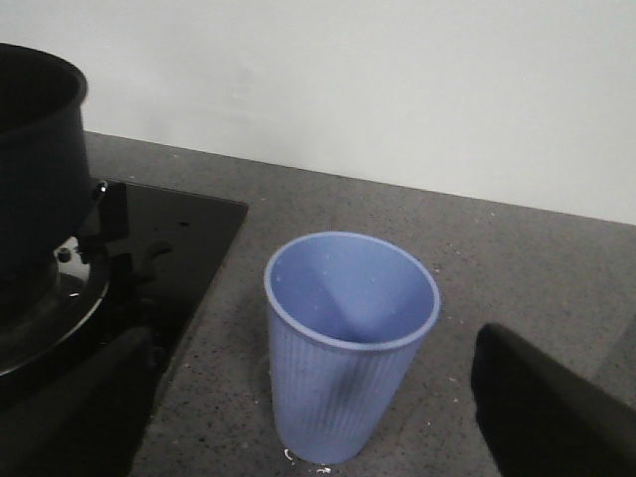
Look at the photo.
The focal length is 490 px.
What does the light blue ribbed cup measure across? Give it in centimetres. Round it. Tell me briefly.
The true width of the light blue ribbed cup is 7 centimeters.
Give the true size of the light blue ribbed cup along its longest axis. Give it in centimetres. Round it. Tell me briefly.
Physically, the light blue ribbed cup is about 12 centimeters in length.
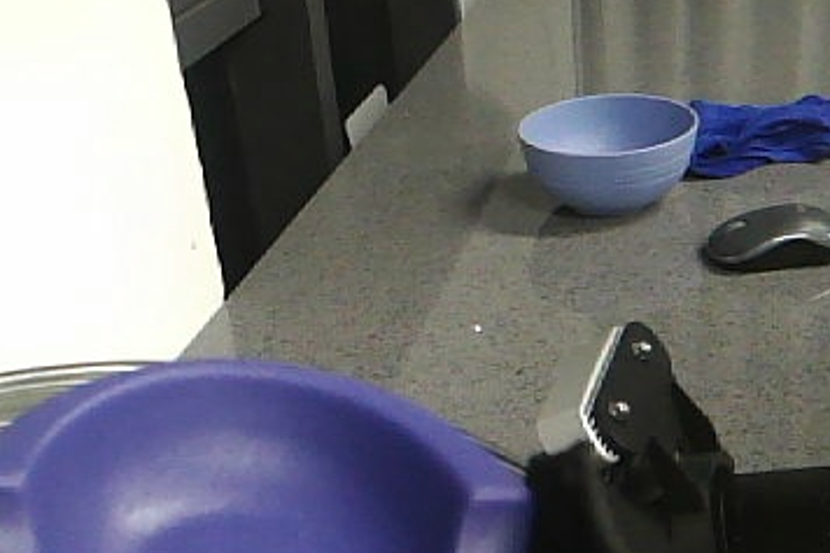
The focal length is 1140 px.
What does the light blue bowl measure across? Give it in centimetres. Round it. Tell me briefly.
The true width of the light blue bowl is 13 centimeters.
